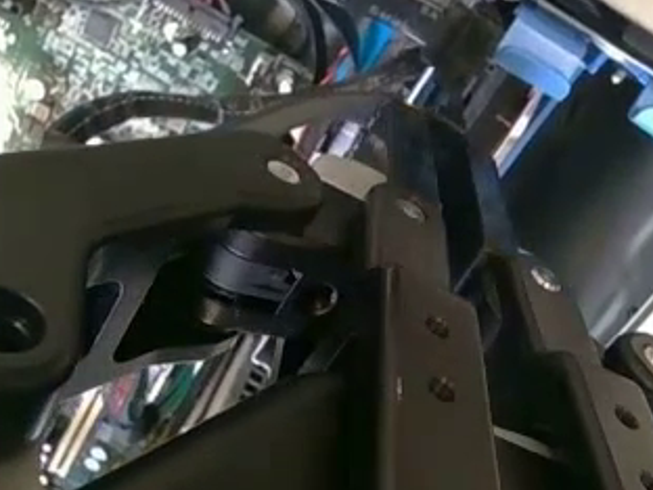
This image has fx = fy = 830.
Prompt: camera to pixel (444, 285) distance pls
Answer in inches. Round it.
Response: about 4 inches

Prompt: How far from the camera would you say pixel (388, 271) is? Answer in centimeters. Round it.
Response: about 10 centimeters

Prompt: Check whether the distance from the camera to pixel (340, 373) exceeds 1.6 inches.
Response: yep

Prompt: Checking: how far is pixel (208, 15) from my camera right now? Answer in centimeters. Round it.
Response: about 31 centimeters

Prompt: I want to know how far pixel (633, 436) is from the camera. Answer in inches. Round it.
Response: about 4 inches

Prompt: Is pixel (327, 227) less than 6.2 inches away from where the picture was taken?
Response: yep

